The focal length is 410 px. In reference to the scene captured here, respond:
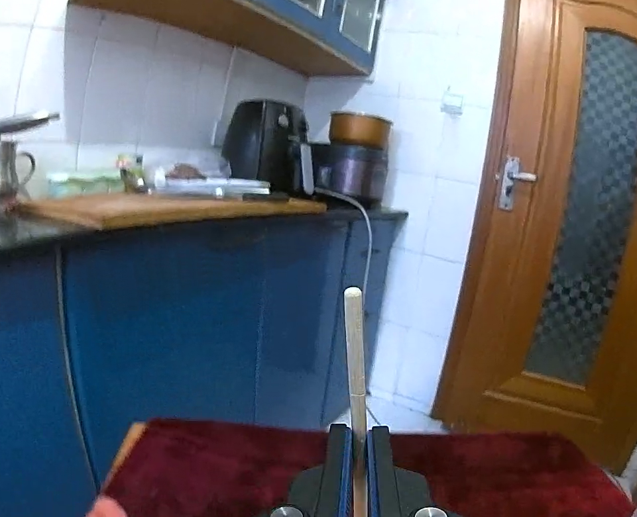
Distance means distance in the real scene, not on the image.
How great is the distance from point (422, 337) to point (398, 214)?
1.620ft

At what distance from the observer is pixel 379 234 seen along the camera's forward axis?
1.414 meters

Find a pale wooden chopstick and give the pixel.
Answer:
[354, 380]

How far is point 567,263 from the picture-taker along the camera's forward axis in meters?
1.192

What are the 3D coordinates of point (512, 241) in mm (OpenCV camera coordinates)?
(636, -72, 1256)

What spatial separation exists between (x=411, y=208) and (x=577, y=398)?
945 mm

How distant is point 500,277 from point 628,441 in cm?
83.6

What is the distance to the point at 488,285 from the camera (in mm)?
1304

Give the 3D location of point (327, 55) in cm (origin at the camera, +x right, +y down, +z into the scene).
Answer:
(1.3, -71.7, 131.7)

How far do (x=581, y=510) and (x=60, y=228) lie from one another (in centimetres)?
72.1

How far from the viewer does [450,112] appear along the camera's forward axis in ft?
4.591

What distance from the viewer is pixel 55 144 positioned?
0.853 meters

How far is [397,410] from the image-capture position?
62.02 inches

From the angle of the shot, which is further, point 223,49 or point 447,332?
point 447,332

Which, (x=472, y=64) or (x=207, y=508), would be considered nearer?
(x=207, y=508)

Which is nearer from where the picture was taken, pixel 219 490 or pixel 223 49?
pixel 219 490

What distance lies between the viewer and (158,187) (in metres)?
0.923

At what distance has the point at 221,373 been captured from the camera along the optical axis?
83.5 centimetres
